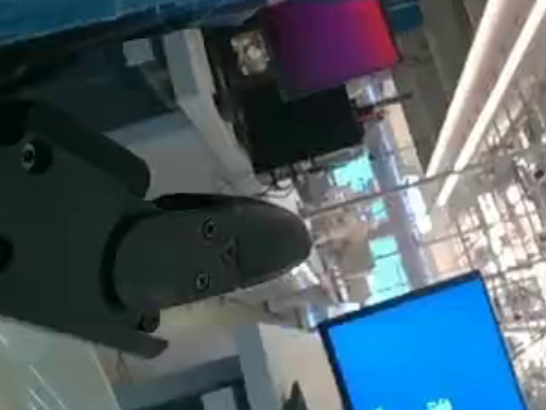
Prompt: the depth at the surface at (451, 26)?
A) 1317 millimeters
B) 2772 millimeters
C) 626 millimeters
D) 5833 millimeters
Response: D

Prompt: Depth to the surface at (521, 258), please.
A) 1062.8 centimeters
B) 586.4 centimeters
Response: B

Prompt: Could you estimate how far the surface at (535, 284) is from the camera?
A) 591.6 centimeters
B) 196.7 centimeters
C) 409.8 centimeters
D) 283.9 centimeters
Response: A

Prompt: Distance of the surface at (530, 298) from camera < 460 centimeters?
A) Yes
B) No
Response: B

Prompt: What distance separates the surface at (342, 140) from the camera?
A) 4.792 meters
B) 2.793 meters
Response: B

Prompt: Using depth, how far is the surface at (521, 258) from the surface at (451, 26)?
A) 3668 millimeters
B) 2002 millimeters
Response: B

